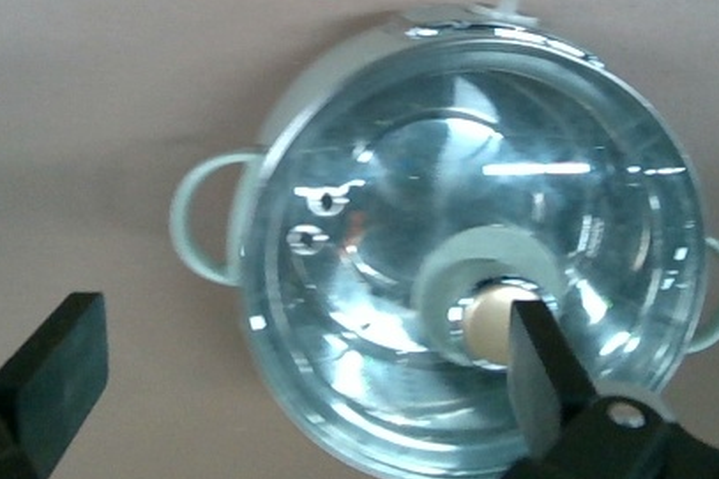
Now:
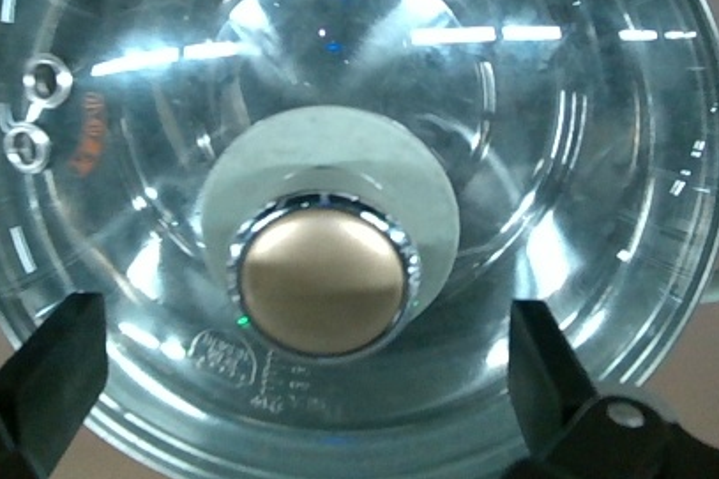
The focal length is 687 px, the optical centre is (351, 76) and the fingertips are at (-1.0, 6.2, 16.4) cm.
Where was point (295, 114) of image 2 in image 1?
[477, 230]
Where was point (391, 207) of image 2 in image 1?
[540, 283]
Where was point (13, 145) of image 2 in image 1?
[297, 239]
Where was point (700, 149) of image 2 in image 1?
[684, 252]
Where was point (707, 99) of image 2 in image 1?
[689, 219]
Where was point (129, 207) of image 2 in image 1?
[348, 274]
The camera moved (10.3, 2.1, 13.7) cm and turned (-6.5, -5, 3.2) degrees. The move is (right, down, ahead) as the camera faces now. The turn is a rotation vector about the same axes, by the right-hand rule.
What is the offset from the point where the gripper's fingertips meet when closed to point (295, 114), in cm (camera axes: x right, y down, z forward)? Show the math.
Same point in image 1: (477, 230)
Lens distortion: small
With the camera's turn undone = (477, 230) rotated by (6.5, 5, -3.2) degrees = (544, 143)
Disparity in x = 544 - 295 = 249 px
Pixels from centre = 544 - 351 = 193 px
Depth = (focal length * move right - pixels from centre * move ahead) / disparity = (687 * 10.3 - 193 * 13.7) / 249 = (7076.1 - 2644.1) / 249 = 4432 / 249 = 17.8 cm
Right of the camera = (x - centre x) * depth / focal length = (295 - 351) * 17.8 / 687 = -1.5 cm
Down from the camera = (y - centre y) * depth / focal length = (114 - 76) * 17.8 / 687 = 1.0 cm
Offset = (right, down, depth) - fingertips = (-1.5, 1.0, 17.8) - (-1.0, 6.2, 16.4) = (-0.5, -5.2, 1.4) cm
Between the fingers? no
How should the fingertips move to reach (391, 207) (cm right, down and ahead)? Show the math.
Same point in image 1: (540, 283)
Lens distortion: small
With the camera's turn undone = (540, 283) rotated by (6.5, 5, -3.2) degrees = (610, 193)
Disparity in x = 610 - 391 = 219 px
Pixels from centre = 610 - 351 = 259 px
Depth = (focal length * move right - pixels from centre * move ahead) / disparity = (687 * 10.3 - 259 * 13.7) / 219 = (7076.1 - 3548.3) / 219 = 3527.8 / 219 = 16.1 cm
Right of the camera = (x - centre x) * depth / focal length = (391 - 351) * 16.1 / 687 = 0.9 cm
Down from the camera = (y - centre y) * depth / focal length = (207 - 76) * 16.1 / 687 = 3.1 cm
Offset = (right, down, depth) - fingertips = (0.9, 3.1, 16.1) - (-1.0, 6.2, 16.4) = (1.9, -3.1, -0.3) cm
Between the fingers? no
